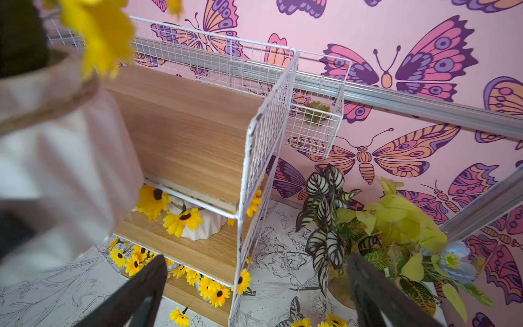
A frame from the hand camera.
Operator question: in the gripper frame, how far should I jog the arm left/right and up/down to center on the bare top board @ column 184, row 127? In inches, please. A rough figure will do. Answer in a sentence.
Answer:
Go 3 inches to the left and 1 inch up.
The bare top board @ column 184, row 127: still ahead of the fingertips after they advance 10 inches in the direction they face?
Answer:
No.
